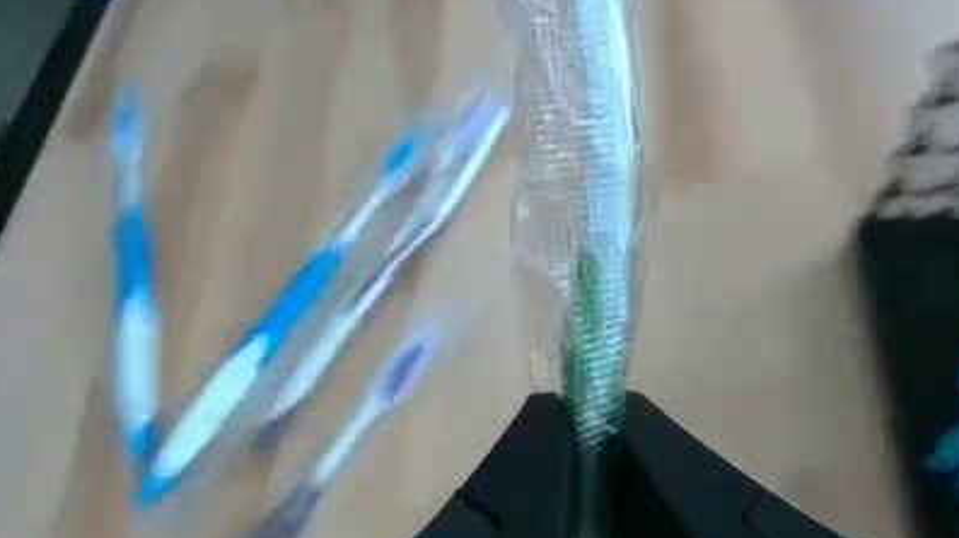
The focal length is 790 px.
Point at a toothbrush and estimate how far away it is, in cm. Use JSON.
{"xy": [230, 382], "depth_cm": 28.6}
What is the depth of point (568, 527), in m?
0.08
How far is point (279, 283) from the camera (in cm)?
31.7
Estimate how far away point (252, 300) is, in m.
0.31
